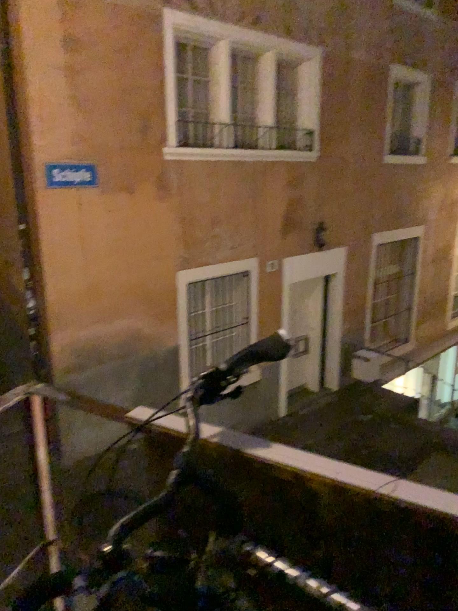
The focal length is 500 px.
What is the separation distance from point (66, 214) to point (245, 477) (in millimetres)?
4148

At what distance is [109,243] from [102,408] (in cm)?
407

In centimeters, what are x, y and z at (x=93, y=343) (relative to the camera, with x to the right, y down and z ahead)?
(-134, 44, 499)

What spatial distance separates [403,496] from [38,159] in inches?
173

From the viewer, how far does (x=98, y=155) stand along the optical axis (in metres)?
4.76

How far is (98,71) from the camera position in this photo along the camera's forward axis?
15.2ft

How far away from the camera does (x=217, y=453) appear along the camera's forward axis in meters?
0.95

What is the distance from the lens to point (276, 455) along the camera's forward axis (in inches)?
35.3

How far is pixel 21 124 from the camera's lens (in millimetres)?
4336

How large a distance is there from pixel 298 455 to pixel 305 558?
0.82ft

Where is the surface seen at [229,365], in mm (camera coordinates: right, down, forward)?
(2, 117, 889)

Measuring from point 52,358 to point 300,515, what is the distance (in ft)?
14.2

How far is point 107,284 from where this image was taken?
499cm

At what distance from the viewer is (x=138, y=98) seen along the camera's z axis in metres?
4.96

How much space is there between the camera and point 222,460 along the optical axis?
0.97 m

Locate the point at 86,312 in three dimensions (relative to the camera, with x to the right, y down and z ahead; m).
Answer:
(-1.39, 0.14, 4.91)

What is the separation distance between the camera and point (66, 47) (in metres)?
4.39
